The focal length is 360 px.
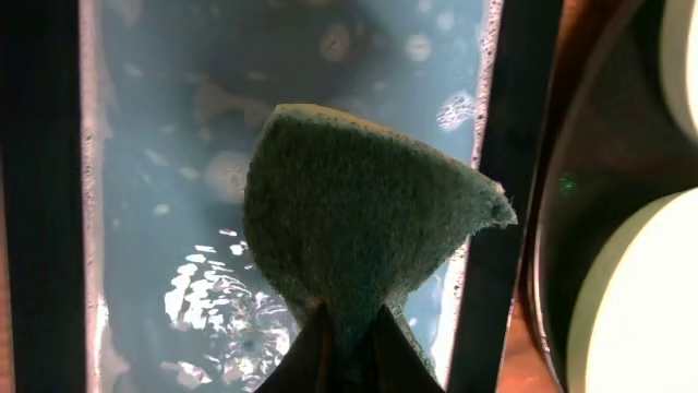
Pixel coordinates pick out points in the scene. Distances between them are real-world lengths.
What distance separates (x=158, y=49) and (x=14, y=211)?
8.1 cm

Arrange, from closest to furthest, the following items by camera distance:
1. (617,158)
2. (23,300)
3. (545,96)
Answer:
1. (23,300)
2. (545,96)
3. (617,158)

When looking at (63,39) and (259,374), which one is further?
(259,374)

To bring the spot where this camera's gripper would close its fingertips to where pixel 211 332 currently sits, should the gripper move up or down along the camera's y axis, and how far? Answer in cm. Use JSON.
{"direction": "down", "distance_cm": 3.1}

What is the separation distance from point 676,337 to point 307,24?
0.932 ft

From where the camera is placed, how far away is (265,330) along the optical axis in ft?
0.570

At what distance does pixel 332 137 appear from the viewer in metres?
0.079

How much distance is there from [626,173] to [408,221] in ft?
0.614

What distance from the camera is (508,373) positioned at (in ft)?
0.686

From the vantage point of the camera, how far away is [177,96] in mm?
148

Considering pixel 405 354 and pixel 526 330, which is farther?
pixel 526 330

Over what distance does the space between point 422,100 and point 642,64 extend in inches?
5.13

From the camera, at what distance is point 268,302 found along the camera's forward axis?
0.564 feet

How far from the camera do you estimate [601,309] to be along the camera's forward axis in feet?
0.638

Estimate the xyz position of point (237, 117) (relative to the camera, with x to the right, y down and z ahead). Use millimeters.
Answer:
(-50, -35, 155)

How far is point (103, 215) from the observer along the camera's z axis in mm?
149

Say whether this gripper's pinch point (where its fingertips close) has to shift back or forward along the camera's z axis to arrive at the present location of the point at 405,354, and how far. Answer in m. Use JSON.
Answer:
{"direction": "back", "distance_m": 0.029}

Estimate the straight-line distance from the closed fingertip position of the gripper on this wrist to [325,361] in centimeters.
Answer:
2.7

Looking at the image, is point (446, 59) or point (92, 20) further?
point (446, 59)

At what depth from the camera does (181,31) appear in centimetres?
14.5

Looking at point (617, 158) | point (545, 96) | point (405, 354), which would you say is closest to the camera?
point (405, 354)

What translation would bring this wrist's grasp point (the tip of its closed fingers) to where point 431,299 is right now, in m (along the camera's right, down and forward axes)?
(0.044, 0.021, 0.095)

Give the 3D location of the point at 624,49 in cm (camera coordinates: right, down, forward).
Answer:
(14.6, -7.9, 18.8)

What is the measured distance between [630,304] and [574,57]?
0.143 meters

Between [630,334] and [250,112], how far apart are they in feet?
0.804

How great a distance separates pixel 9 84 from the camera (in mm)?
128

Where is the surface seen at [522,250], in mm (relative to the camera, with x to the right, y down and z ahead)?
(86, 27, 177)
